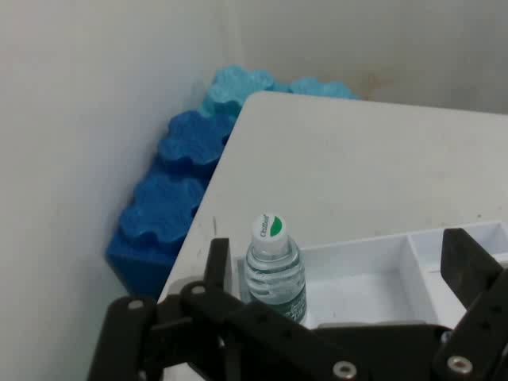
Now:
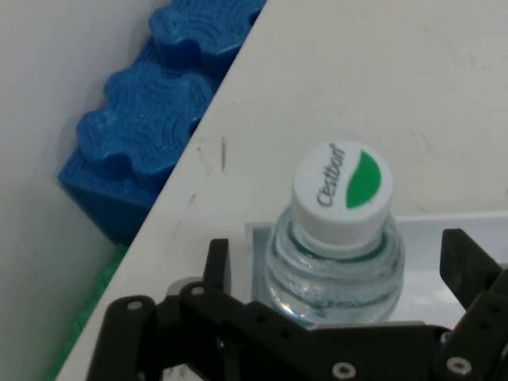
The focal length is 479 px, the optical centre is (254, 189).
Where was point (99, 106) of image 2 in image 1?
[127, 203]
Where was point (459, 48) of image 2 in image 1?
[347, 153]
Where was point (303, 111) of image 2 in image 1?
[260, 196]
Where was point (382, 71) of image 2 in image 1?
[304, 170]
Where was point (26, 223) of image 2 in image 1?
[86, 284]
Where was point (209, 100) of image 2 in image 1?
[202, 194]
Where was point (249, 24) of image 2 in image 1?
[222, 144]
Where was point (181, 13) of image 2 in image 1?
[178, 140]
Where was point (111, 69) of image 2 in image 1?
[134, 178]
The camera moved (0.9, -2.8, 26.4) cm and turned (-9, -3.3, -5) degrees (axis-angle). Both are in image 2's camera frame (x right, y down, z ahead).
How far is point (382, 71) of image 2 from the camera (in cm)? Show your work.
In image 1: (304, 170)
Lens distortion: small
Without the rotation = (304, 170) rotated by (9, 3.3, 5) degrees = (338, 99)
Parallax in x = 338 - 382 = -44 px
Pixels from centre = 338 - 254 = 84 px
Depth = (focal length * move right - pixels from centre * move ahead) / parallax = (479 * 0.9 - 84 * 26.4) / (-44) = (431.1 - 2217.6) / (-44) = -1786.5 / (-44) = 40.6 cm
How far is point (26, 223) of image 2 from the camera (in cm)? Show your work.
In image 1: (86, 284)
Lens distortion: small
Without the rotation = (86, 284) rotated by (9, 3.3, 5) degrees = (115, 193)
Parallax in x = 115 - 26 = 89 px
Pixels from centre = 115 - 254 = -139 px
Depth = (focal length * move right - pixels from centre * move ahead) / parallax = (479 * 0.9 - (-139) * 26.4) / 89 = (431.1 - (-3669.6)) / 89 = 4100.7 / 89 = 46.1 cm
